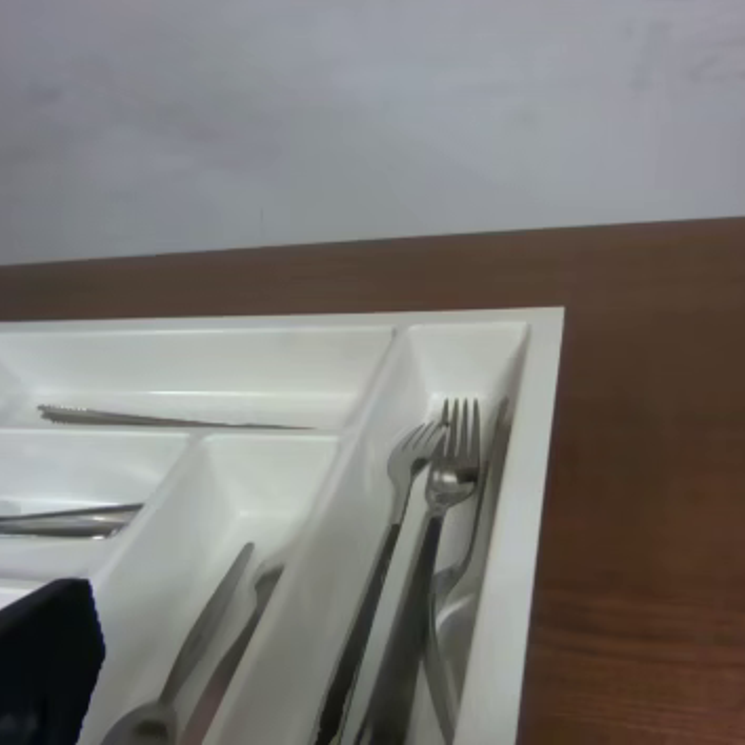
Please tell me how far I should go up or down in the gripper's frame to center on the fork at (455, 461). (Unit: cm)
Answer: Down 12.1 cm.
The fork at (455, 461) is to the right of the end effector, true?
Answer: Yes.
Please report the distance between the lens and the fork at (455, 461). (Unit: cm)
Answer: 35.2 cm.
